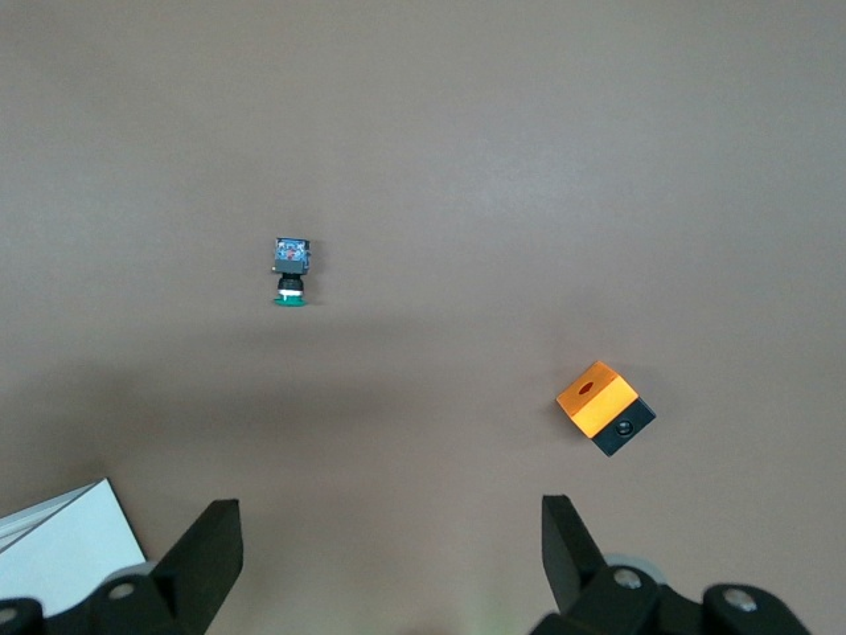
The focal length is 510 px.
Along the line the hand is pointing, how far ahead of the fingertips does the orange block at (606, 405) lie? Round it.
About 15 in.

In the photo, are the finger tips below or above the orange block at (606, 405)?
Below.

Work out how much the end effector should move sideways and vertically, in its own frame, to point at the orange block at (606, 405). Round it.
8 in right, 3 in down.

